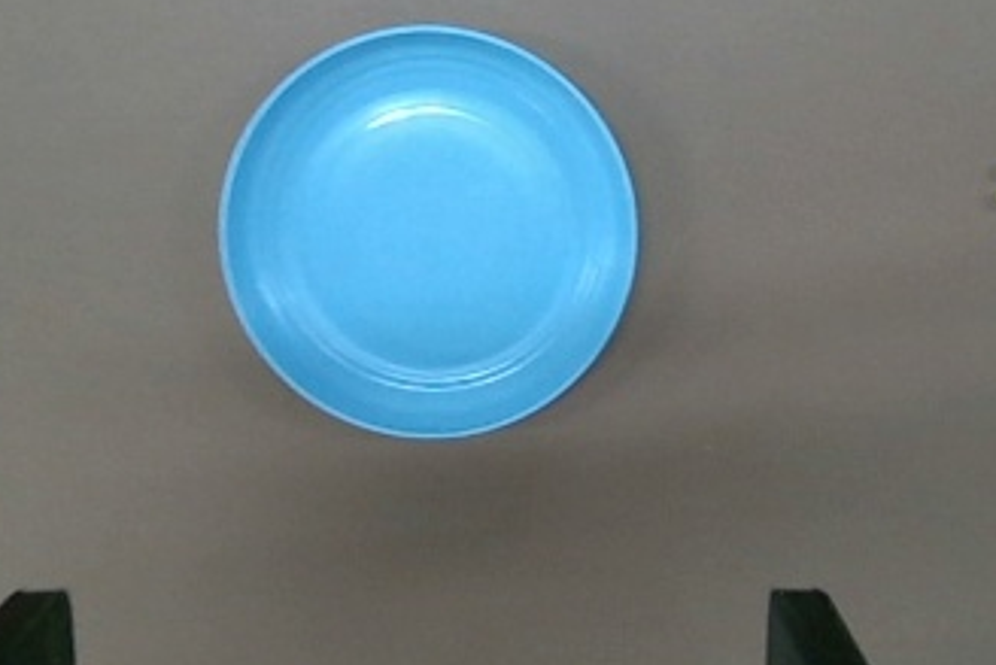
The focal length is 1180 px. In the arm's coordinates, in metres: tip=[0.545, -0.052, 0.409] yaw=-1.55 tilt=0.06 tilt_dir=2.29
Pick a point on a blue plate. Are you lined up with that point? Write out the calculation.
Blue plate: pixel (423, 211)
Going straight down, the gripper lands at: (513, 195)
Gap right in the image ≈ -0.043 m
Gap up in the image ≈ -0.007 m
Image right, in the arm's axes = (cos(yaw), sin(yaw)) = (cos(-1.55), sin(-1.55)) = (0.021, -1.000)
Image up, in the arm's axes = (-sin(yaw), cos(yaw)) = (1.000, 0.021)
Move = gap right × image right + gap up × image up = -0.043 × (0.021, -1.000) + (-0.007) × (1.000, 0.021) = (-0.008, 0.043) m
New position = tip + move = (0.545, -0.052) + (-0.008, 0.043) = (0.537, -0.009) m
Distance to move = √((-0.008)² + 0.043²) = 0.044 m
Lined up (within 0.02 m)? 0.044 ≥ 0.02, so no
